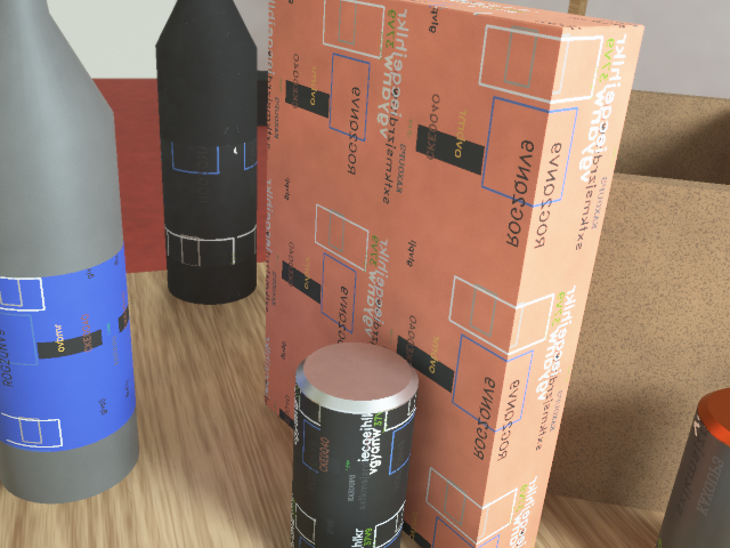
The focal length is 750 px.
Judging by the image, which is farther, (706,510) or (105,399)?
(105,399)

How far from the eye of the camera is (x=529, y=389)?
1.252 ft

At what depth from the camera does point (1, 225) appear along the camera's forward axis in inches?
15.16

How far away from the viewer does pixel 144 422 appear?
1.779 feet

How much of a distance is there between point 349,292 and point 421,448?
0.329 feet

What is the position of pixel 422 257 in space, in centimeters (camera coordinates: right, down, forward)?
(3.0, -0.9, 39.0)

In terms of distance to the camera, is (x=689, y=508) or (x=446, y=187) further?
(x=689, y=508)

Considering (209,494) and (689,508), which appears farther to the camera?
(209,494)

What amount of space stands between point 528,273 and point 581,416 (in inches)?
6.68

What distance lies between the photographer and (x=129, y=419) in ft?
1.577

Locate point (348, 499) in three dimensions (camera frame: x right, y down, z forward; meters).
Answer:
(-0.009, 0.119, 0.393)

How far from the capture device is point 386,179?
400 millimetres

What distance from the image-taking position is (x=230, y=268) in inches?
27.82

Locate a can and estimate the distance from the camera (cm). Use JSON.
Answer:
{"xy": [351, 446], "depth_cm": 37.9}

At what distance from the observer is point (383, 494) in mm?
399

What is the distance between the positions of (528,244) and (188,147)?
0.402 metres

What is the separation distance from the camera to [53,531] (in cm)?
44.2

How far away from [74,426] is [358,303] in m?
0.185
